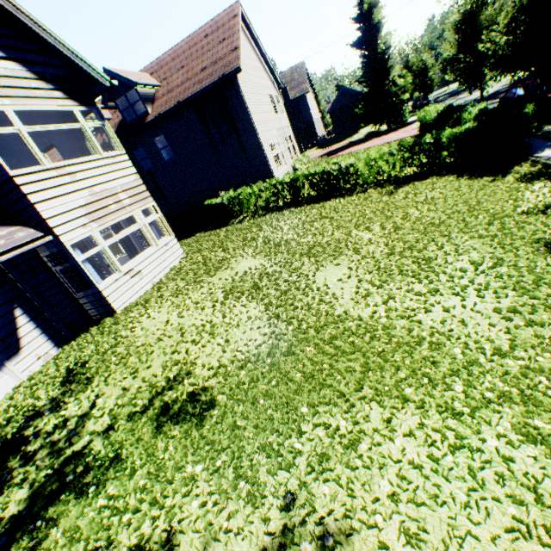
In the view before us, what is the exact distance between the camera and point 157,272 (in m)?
10.4

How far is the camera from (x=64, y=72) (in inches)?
344

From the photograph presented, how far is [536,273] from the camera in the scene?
5.03m

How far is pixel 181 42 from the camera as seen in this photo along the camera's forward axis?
65.1 ft

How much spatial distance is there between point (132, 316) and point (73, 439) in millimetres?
3794

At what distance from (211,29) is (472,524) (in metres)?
25.2

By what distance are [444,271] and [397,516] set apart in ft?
15.2

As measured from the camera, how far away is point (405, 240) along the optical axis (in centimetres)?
746

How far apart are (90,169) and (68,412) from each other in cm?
725

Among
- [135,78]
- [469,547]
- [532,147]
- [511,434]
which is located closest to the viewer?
[469,547]

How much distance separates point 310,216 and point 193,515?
10.3 meters

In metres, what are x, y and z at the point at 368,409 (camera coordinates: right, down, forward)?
(1.25, 1.79, 3.68)

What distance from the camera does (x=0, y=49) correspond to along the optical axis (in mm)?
7230

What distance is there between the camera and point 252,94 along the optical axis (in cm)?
1773

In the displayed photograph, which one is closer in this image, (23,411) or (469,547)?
(469,547)

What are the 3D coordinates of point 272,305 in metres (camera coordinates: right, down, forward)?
(-0.07, 0.70, 6.48)

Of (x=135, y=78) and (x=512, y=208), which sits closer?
(x=512, y=208)

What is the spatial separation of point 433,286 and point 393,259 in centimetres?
142

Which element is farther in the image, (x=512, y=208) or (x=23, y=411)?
(x=512, y=208)

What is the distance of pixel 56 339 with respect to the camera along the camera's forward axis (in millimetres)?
7918

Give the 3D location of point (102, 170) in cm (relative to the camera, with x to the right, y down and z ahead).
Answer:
(-579, -352, 919)

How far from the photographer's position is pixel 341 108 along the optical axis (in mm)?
38906

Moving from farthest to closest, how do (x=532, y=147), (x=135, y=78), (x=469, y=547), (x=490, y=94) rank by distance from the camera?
(x=490, y=94) > (x=135, y=78) > (x=532, y=147) > (x=469, y=547)
